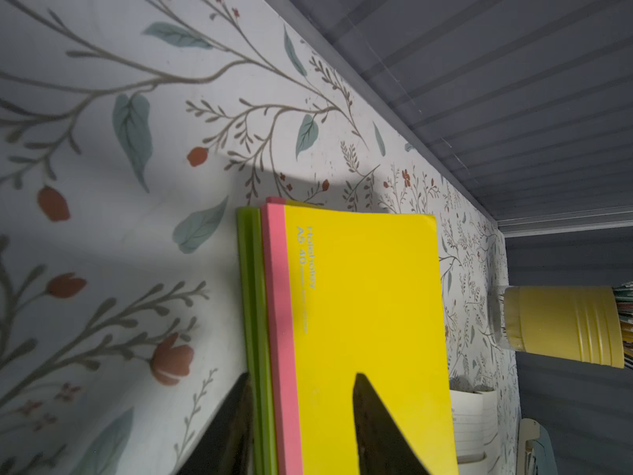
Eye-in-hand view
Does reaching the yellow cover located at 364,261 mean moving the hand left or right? right
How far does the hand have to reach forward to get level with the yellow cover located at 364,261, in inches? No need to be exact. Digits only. 3
